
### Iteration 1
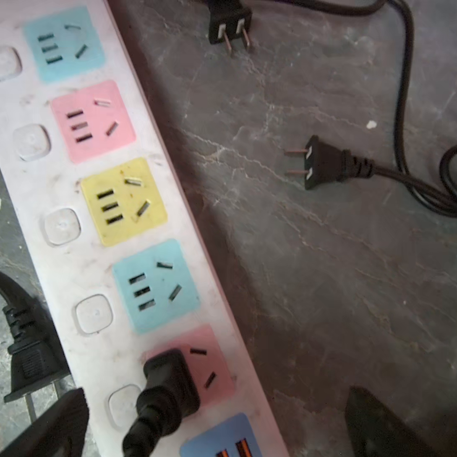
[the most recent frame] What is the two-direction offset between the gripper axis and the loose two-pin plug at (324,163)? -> right 2.5 inches, then up 2.1 inches
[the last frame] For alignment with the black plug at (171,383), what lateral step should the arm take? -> left 0.7 inches

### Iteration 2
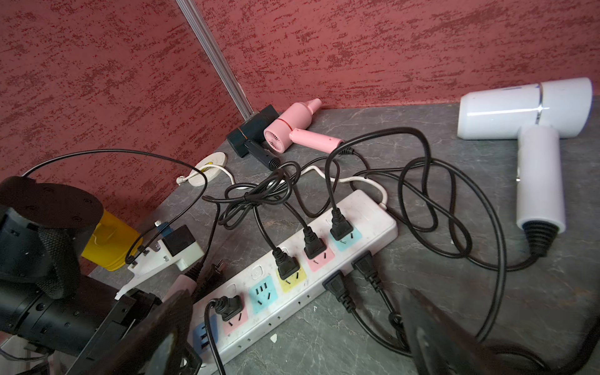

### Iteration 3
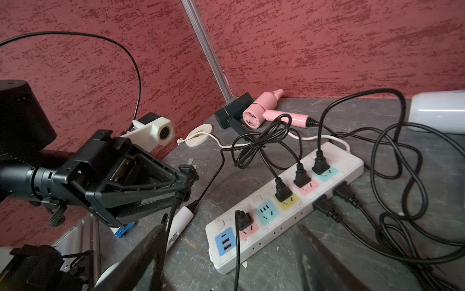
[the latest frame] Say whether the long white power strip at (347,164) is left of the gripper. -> nope

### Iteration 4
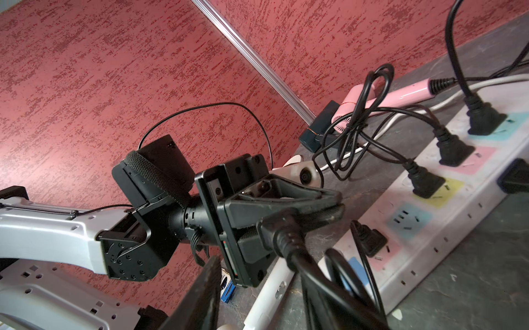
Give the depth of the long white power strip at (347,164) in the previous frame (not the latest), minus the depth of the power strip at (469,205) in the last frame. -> 4.7 inches
